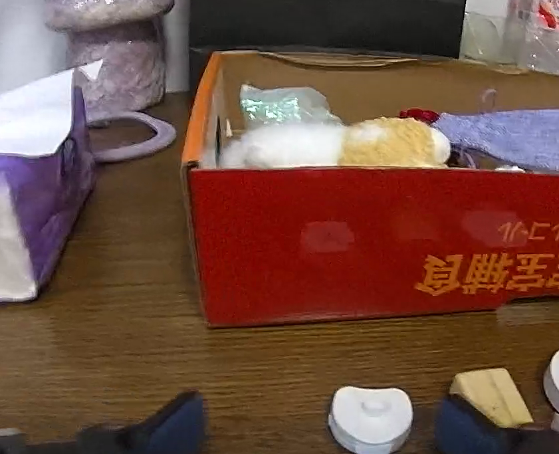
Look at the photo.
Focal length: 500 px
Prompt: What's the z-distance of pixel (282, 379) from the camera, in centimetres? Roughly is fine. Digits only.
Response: 18

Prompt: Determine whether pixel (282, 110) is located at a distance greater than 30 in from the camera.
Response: No.

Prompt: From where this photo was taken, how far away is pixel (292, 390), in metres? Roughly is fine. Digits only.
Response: 0.17

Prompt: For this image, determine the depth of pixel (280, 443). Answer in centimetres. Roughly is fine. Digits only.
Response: 15

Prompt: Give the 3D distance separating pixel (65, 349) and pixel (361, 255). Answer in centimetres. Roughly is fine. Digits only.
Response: 13

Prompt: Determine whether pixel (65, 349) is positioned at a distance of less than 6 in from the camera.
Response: No.

